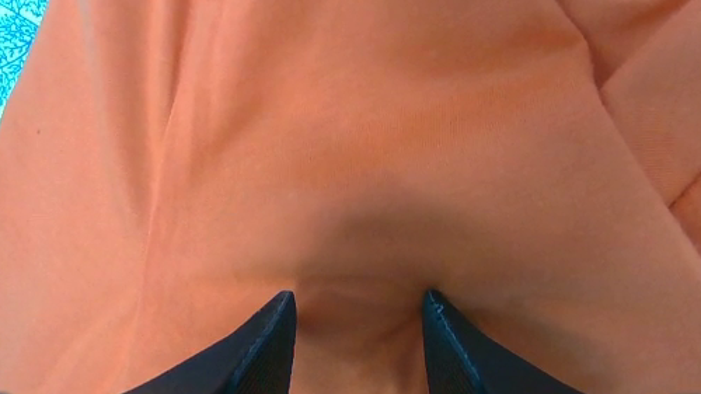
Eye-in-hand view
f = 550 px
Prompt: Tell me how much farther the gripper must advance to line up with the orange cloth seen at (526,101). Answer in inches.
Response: About 0.8in

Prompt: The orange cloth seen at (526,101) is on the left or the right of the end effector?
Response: Right

